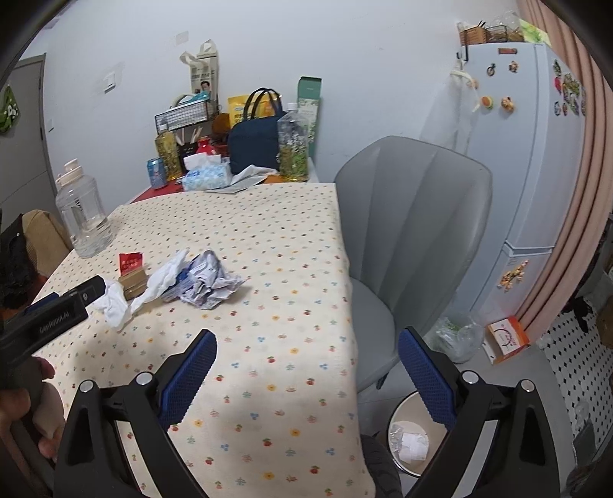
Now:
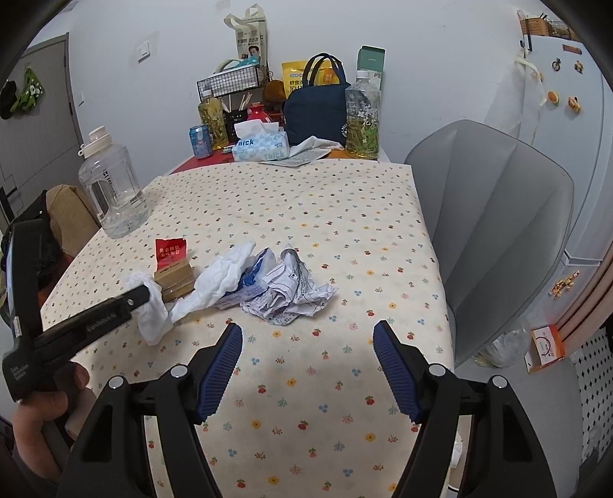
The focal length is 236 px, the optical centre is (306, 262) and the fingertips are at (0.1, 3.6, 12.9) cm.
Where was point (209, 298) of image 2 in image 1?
[156, 290]
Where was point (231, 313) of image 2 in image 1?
[174, 304]
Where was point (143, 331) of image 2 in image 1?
[110, 321]
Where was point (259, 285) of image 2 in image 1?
[190, 279]
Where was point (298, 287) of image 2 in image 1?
[216, 278]
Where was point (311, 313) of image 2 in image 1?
[226, 296]
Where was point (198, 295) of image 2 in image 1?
[149, 290]
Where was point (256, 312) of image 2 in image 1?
[189, 299]
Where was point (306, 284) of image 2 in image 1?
[222, 275]
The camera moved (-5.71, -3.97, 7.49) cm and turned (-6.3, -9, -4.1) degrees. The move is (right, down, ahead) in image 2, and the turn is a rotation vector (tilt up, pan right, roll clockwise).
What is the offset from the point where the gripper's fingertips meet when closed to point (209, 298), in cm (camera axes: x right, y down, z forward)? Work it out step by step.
Match in image 1: (156, 290)
Lens distortion: significant, but it mostly cancels in the depth
With the camera's turn undone = (156, 290) rotated by (6.3, 9, 4.1) degrees = (204, 254)
Disparity in y = 254 − 298 = -44 px
Pixels from centre = 254 − 262 = -8 px
Depth = (focal length × move down − pixels from centre × move ahead) / disparity = (236 × (-3.97) − (-8) × 7.49) / (-44) = (-936.92 − (-59.92)) / (-44) = -877 / (-44) = 19.9 cm
Right of the camera ≈ -8.8 cm
Down from the camera ≈ 3.2 cm
Offset = (right, down, depth) − fingertips = (-8.8, 3.2, 19.9) − (0.1, 3.6, 12.9) = (-8.9, -0.4, 7.0) cm
If I closed now, would that point be between the fingertips? no
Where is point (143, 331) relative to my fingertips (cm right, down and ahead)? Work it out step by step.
Match in image 1: (110, 321)
Lens distortion: significant, but it mostly cancels in the depth
With the camera's turn undone = (110, 321) rotated by (6.3, 9, 4.1) degrees = (166, 278)
Disparity in y = 278 − 331 = -53 px
Pixels from centre = 278 − 262 = 16 px
Depth = (focal length × move down − pixels from centre × move ahead) / disparity = (236 × (-3.97) − 16 × 7.49) / (-53) = (-936.92 − 119.84) / (-53) = -1056.76 / (-53) = 19.9 cm
Right of the camera ≈ -17.2 cm
Down from the camera ≈ 7.3 cm
Offset = (right, down, depth) − fingertips = (-17.2, 7.3, 19.9) − (0.1, 3.6, 12.9) = (-17.3, 3.7, 7.0) cm
If I closed now, would that point be between the fingertips? no
